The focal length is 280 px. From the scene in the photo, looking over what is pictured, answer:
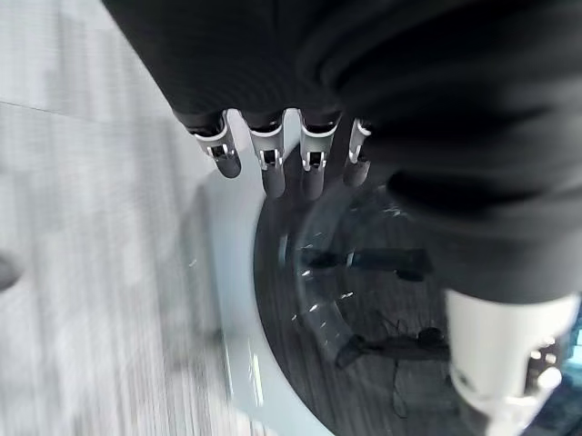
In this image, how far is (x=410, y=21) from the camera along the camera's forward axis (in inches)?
1.99

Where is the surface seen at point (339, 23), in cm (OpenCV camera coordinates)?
(0.8, -4.2, 5.6)

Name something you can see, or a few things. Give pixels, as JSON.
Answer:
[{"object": "door glass", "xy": [365, 300]}]

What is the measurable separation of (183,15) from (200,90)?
24 mm

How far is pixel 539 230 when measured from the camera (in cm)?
6.3

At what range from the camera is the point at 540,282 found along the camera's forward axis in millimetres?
87

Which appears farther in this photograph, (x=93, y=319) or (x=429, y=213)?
(x=93, y=319)

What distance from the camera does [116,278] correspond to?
603 mm

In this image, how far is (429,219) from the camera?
0.071m

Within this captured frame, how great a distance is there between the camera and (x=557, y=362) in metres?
0.140

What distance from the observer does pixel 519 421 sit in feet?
0.519

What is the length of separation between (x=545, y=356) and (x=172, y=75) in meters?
0.197

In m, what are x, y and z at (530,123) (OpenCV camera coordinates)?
(0.038, -0.018, 0.046)

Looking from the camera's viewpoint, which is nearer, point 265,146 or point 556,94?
point 556,94

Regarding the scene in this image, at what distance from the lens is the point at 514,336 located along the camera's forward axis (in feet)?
0.362

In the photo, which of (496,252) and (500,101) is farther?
(496,252)

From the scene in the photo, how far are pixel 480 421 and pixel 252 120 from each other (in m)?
0.216
